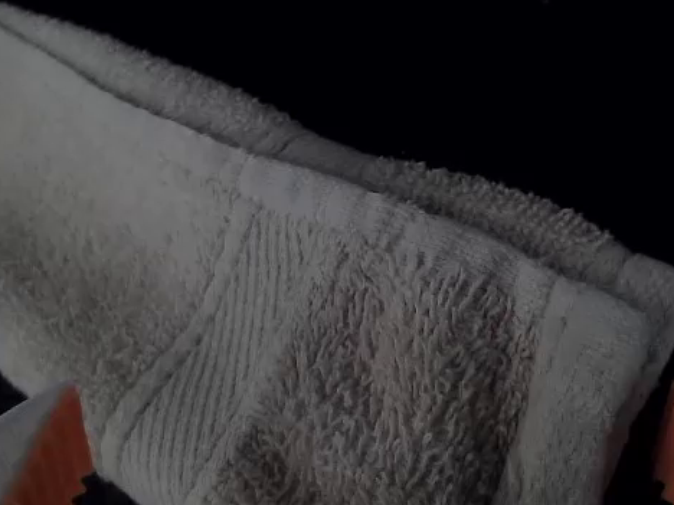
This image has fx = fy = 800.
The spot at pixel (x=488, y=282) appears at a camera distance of 117 millimetres.
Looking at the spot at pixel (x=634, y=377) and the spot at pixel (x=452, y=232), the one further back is the spot at pixel (x=452, y=232).
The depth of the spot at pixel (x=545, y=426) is 108 millimetres.
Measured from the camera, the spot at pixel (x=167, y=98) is 176 millimetres away.
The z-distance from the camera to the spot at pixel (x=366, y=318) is 127 millimetres.
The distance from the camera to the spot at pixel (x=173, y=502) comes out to 134 millimetres.
